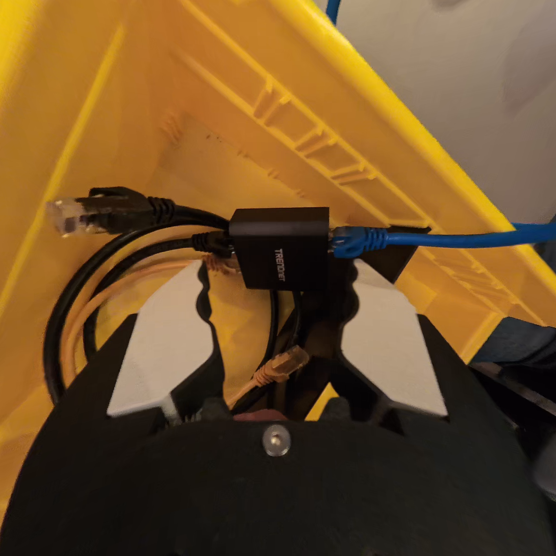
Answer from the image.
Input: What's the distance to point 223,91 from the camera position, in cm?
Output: 9.9cm
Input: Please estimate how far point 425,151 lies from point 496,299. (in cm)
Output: 15.2cm
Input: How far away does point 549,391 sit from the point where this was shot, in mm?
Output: 402mm
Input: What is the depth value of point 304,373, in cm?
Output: 14.8cm
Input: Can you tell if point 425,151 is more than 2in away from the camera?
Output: Yes
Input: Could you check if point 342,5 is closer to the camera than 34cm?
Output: Yes
